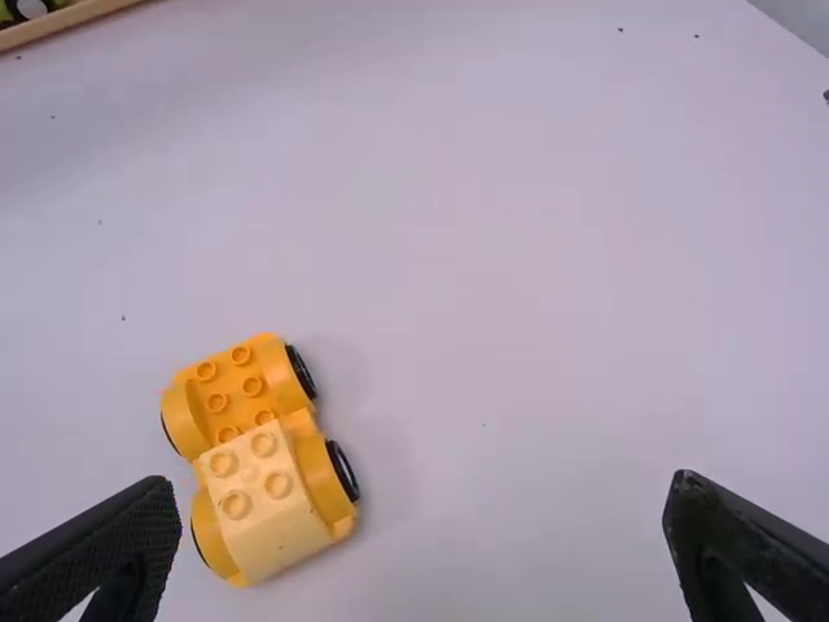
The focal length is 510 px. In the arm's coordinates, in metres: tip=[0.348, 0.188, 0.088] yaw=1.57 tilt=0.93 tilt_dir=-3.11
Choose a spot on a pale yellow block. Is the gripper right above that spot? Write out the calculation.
Pale yellow block: pixel (272, 524)
Spot straight below the gripper: (435, 544)
Offset right in the picture ~ -0.056 m
Offset up in the picture ~ 0.004 m
Picture right, in the arm's axes = (cos(yaw), sin(yaw)) = (cos(1.57), sin(1.57)) = (0.001, 1.000)
Picture up, in the arm's axes = (-sin(yaw), cos(yaw)) = (-1.000, 0.001)
Move = offset right * picture right + offset up * picture up = -0.056 * (0.001, 1.000) + 0.004 * (-1.000, 0.001) = (-0.004, -0.056) m
Target = tip + move = (0.348, 0.188) + (-0.004, -0.056) = (0.344, 0.132) m
Length of the move = sqrt((-0.004)**2 + (-0.056)**2) = 0.056 m
Lined up (within 0.02 m)? 0.056 >= 0.02, so no
